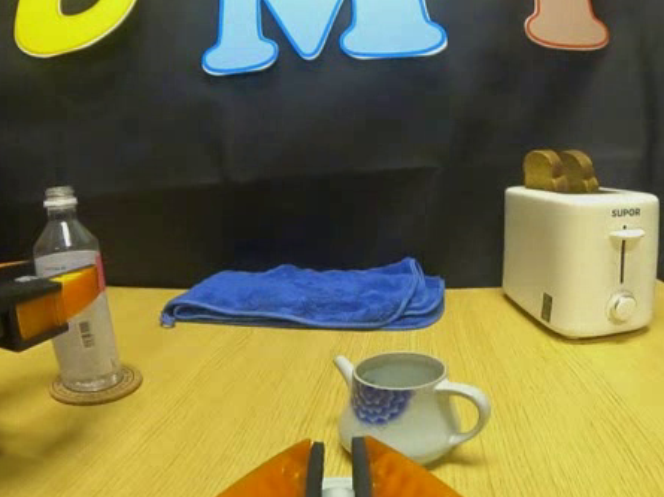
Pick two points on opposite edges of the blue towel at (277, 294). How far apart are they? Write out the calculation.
Actual size ≈ 33.9 cm
Edges: (184, 294), (443, 294)
Apparent size = 443 - 184 = 259 px
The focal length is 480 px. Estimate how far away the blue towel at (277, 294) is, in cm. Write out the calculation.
Distance from the camera = focal length × actual size / apparent size = 480 × 33.9 / 259 = 62.8 cm
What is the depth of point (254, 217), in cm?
69.2
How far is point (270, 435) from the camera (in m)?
0.312
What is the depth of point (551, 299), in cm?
46.7
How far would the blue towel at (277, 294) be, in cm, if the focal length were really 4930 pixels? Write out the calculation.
Distance from the camera = focal length × actual size / apparent size = 4930 × 33.9 / 259 = 645.3 cm
